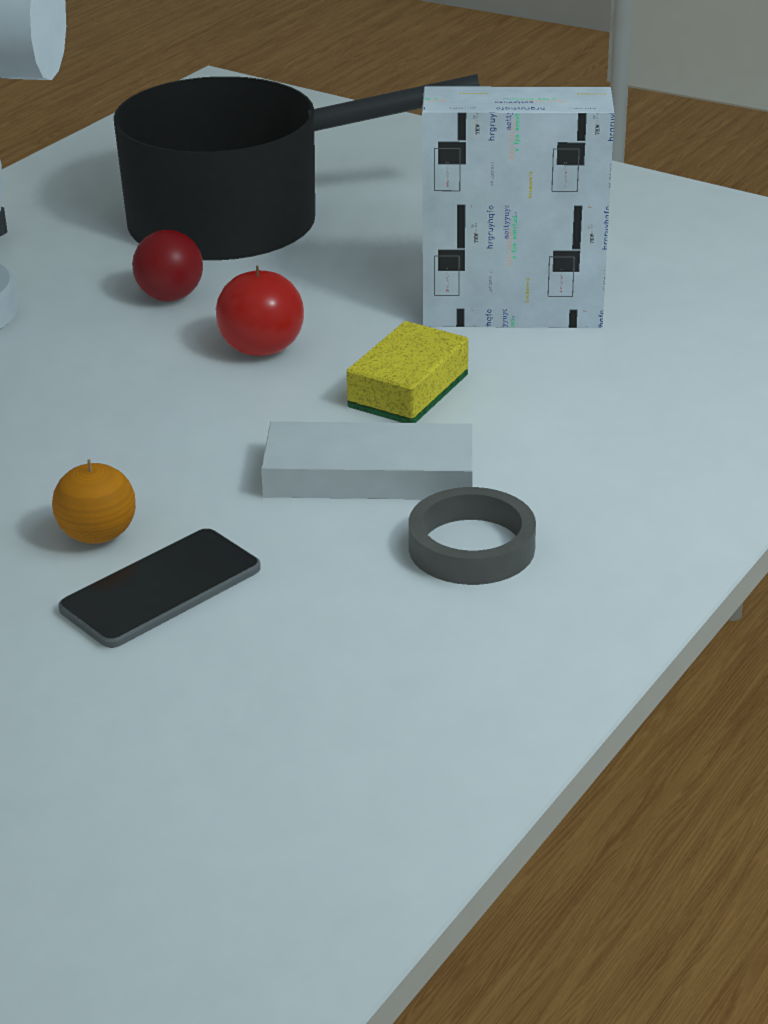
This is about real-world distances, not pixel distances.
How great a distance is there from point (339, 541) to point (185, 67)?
3.497 meters

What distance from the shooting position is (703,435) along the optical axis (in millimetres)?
1583

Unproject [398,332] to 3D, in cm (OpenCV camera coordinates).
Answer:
(1.3, -15.8, 166.2)

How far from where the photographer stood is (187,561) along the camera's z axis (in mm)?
1429

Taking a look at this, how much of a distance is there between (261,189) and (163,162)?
3.85 inches

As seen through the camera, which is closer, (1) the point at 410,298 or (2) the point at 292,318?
(2) the point at 292,318

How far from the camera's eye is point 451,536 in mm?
1466

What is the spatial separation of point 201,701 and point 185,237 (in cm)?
61.3

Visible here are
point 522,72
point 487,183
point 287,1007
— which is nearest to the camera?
point 287,1007

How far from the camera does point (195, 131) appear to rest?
78.50 inches

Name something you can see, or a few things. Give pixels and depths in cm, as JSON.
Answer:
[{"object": "sponge", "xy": [407, 372], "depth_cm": 160.3}, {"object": "ball", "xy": [167, 265], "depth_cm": 175.5}]

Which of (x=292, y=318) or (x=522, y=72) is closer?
(x=292, y=318)

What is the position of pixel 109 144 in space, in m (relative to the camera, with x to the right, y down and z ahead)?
(-0.307, -0.411, 2.117)

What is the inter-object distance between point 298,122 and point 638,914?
1.048 m

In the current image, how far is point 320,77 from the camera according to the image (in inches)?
183.72

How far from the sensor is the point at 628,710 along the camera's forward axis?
1.291 meters

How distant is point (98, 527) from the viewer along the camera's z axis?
1434 mm

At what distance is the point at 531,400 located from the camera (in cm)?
163.6
